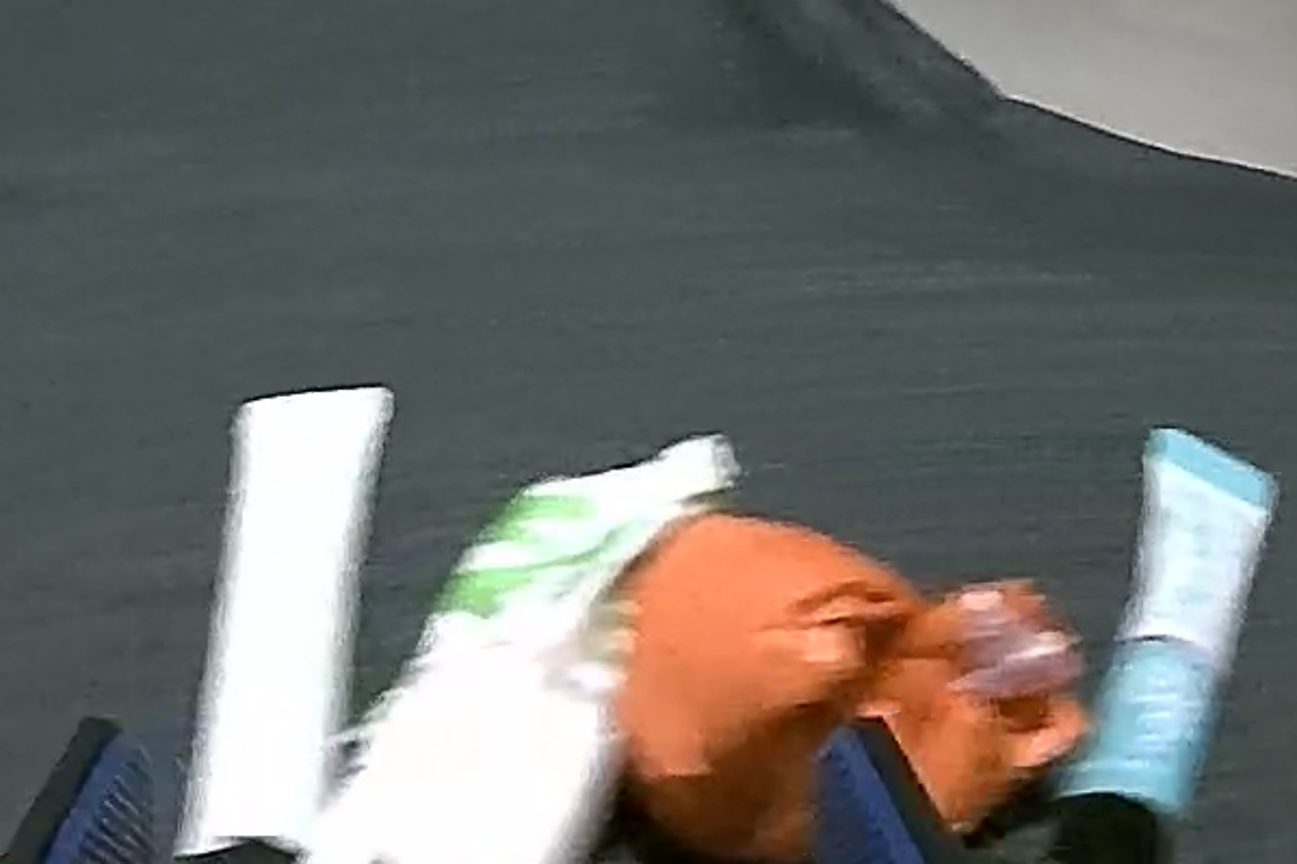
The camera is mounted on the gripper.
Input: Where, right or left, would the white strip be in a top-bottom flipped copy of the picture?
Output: Left
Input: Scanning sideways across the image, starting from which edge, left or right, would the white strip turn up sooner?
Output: Left
